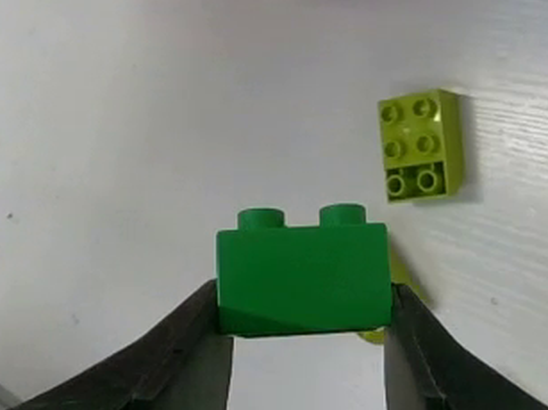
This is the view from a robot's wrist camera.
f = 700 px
Input: If you ran a tape measure from the lens to each object, which of the dark green lego at [302, 277] or the lime lego at [422, 143] would give the smaller reading? Answer in JSON.
Output: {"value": "the dark green lego"}
Input: In a photo editor, should I drag the dark green lego at [302, 277] right or left to bring it horizontally closer to the lime lego at [422, 143]? Answer in JSON.
Output: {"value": "right"}
Input: Is a right pan the correct fix for the lime lego at [422, 143] being off-centre? Answer in JSON.
Output: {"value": "yes"}
Input: Would a student be correct in claiming the camera is closer to the dark green lego at [302, 277] than to the lime lego at [422, 143]? Answer in JSON.
Output: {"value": "yes"}
